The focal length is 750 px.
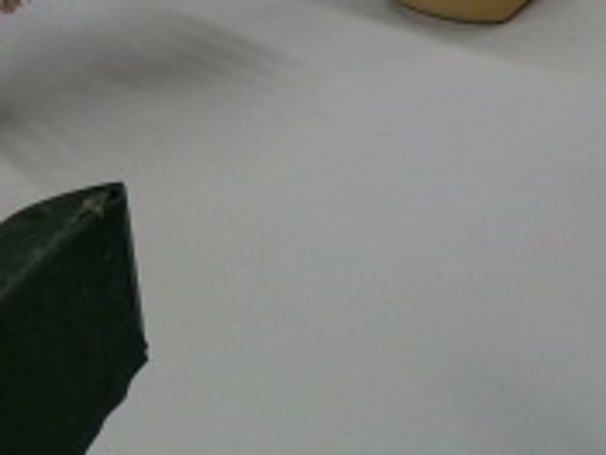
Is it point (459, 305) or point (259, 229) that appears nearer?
point (459, 305)

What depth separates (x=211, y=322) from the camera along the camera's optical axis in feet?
0.74

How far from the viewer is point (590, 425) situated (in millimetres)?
165

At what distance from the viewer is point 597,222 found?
0.21 m

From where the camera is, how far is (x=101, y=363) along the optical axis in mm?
87

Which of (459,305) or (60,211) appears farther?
(459,305)

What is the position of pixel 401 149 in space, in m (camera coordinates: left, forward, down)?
(-0.034, 0.254, -0.027)

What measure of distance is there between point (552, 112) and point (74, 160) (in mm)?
183

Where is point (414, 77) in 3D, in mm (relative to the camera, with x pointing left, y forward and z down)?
(-43, 283, -58)

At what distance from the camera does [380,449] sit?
7.05 inches

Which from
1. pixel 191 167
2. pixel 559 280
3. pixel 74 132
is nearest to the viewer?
pixel 559 280

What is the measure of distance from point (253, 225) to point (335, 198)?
0.092 ft

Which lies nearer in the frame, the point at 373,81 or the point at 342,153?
the point at 342,153

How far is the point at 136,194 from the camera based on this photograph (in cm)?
28.0

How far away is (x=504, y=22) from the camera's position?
0.965 feet

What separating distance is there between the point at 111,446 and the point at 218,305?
46 mm

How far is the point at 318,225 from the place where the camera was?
0.789 feet

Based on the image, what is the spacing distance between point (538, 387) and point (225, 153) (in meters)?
0.15

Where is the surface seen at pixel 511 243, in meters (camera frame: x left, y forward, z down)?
(-0.060, 0.210, 0.005)

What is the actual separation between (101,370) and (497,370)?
0.12 metres

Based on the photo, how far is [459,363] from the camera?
0.19 metres

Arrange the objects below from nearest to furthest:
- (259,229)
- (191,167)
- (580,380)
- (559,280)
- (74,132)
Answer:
(580,380) → (559,280) → (259,229) → (191,167) → (74,132)

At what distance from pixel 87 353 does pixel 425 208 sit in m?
0.16
